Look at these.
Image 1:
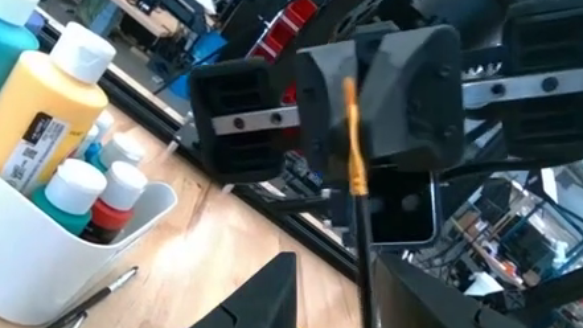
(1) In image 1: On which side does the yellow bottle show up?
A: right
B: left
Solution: B
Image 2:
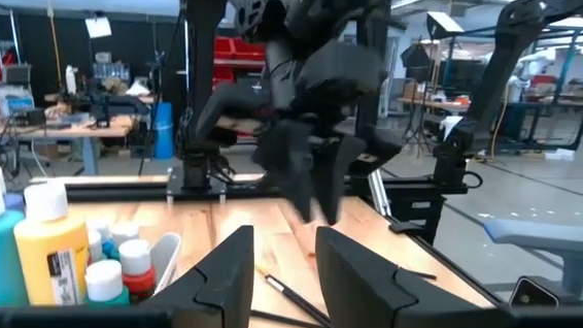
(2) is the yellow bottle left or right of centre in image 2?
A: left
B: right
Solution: A
